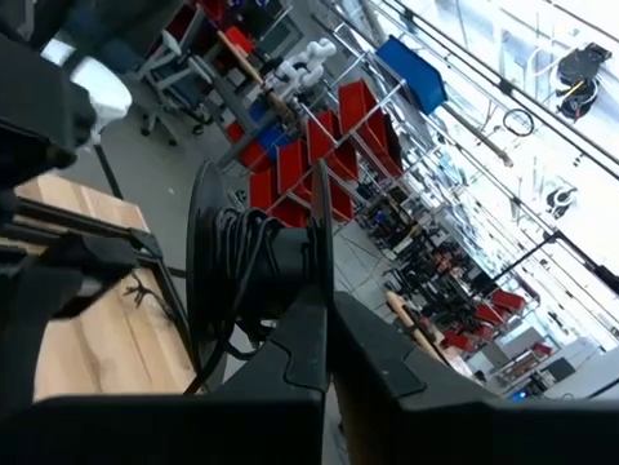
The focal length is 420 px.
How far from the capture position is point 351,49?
4271 mm

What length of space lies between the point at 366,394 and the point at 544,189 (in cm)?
481.1

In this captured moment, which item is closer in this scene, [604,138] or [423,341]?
[423,341]

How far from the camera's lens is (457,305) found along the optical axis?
3998mm

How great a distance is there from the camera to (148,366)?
57.8 centimetres

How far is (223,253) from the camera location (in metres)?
0.119

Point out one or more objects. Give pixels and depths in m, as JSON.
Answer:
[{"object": "small round black disc", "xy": [205, 233], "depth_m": 0.117}]

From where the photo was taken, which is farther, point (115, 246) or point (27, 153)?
point (115, 246)

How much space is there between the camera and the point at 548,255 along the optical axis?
423.7cm

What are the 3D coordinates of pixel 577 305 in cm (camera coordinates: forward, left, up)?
(416.1, -259.7, -71.0)

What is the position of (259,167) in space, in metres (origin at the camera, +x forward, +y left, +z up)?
(3.652, 0.442, 0.572)

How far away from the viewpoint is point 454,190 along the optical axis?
4.705m

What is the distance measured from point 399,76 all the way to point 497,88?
3.768ft

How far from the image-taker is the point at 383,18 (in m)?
4.648

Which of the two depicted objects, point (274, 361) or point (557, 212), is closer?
point (274, 361)

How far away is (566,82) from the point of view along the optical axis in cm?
369.3

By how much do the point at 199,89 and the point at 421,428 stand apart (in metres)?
4.017

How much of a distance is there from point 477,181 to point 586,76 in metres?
1.362
